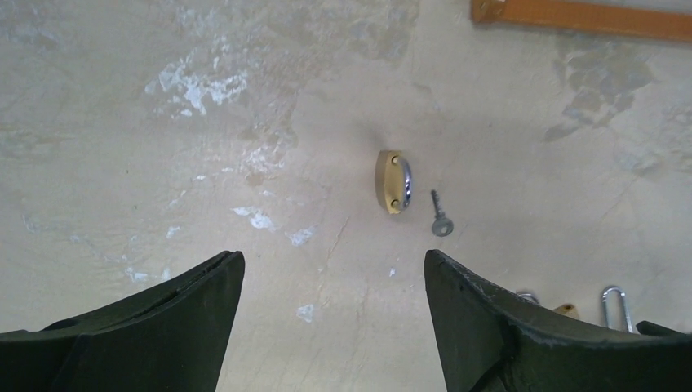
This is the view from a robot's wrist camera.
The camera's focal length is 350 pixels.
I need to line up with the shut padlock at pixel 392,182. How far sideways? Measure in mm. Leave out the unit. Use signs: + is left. -39
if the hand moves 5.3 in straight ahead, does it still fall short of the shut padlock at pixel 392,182 No
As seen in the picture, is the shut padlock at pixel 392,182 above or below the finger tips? Above
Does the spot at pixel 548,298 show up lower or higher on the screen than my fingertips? Lower
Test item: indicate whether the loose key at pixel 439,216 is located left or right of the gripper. right
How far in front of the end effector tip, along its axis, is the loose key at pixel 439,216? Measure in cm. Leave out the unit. 12
